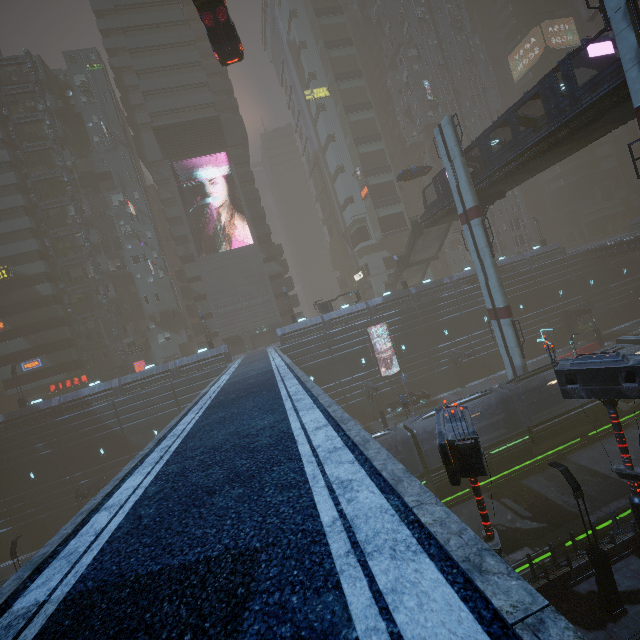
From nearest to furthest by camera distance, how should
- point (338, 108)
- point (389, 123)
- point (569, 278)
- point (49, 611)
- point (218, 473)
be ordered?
point (49, 611)
point (218, 473)
point (569, 278)
point (338, 108)
point (389, 123)

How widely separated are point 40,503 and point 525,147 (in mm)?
53198

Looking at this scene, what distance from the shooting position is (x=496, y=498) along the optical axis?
21.5 metres

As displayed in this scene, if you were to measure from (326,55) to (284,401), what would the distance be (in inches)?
2723

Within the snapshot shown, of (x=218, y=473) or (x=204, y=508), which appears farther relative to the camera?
(x=218, y=473)

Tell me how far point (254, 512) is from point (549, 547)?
17357 mm

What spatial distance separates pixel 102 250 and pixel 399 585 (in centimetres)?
5513

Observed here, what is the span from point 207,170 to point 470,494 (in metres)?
66.6

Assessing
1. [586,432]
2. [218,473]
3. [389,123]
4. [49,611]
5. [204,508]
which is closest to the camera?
[49,611]

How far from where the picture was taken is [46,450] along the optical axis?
32.6 metres

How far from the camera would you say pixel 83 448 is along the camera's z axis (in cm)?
3331

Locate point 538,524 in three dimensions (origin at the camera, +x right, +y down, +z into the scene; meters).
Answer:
(12.60, 11.79, 18.45)

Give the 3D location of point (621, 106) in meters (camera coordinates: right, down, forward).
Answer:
(16.46, -11.65, 17.47)

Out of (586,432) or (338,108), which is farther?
(338,108)

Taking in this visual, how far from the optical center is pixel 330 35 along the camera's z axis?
57.9 m

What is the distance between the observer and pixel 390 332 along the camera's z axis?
39562 millimetres

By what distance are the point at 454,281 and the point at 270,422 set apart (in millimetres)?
40023

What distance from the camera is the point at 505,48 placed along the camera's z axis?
72.1 meters

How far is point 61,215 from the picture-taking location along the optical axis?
45.1 m

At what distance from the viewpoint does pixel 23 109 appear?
44812 millimetres

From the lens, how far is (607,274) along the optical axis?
4612cm

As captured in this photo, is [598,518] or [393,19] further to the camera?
[393,19]

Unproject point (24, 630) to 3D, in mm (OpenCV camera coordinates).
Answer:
(-2810, 2953, 3043)
